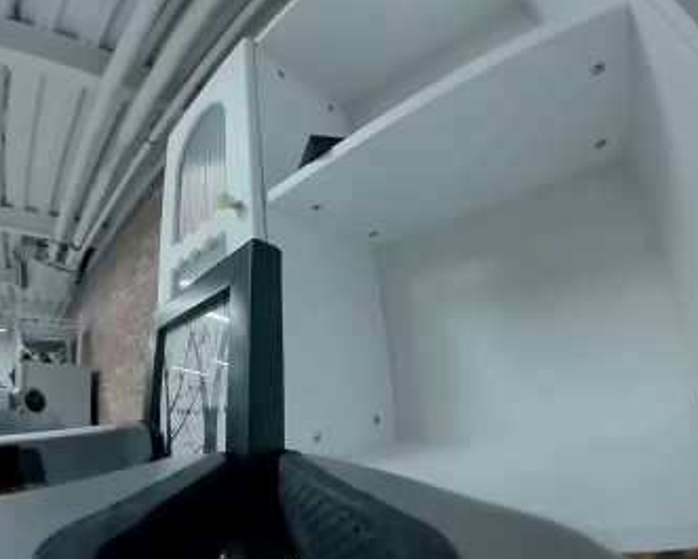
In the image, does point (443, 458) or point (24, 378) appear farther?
point (24, 378)

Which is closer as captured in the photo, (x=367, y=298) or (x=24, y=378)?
(x=367, y=298)

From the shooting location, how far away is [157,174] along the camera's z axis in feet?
5.11

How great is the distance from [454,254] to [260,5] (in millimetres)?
1090

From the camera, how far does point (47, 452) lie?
0.09 meters

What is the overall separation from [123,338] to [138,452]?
1.79 metres

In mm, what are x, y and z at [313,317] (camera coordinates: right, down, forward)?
(-38, 41, 343)

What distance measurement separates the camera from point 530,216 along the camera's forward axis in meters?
0.37

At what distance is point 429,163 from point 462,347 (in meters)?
0.22

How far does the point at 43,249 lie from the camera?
2361 millimetres

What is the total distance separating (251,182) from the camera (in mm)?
315

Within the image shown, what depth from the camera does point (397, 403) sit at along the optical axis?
0.43 metres

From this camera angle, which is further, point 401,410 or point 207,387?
point 401,410

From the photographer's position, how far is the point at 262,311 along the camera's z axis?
0.11m

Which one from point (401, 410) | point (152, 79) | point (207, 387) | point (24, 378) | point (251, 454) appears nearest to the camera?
point (251, 454)

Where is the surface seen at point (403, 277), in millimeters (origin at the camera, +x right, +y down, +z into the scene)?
(77, -3, 459)

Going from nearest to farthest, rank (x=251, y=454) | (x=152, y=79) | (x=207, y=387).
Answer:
(x=251, y=454), (x=207, y=387), (x=152, y=79)

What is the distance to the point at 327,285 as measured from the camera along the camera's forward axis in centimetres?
37.9

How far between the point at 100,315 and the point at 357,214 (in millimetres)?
2425

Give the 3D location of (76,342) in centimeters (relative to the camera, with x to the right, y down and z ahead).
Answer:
(-262.3, 61.8, 233.1)

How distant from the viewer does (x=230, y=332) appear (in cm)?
11.3

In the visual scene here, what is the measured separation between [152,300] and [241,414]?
1.42 meters

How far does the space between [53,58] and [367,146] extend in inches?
65.16
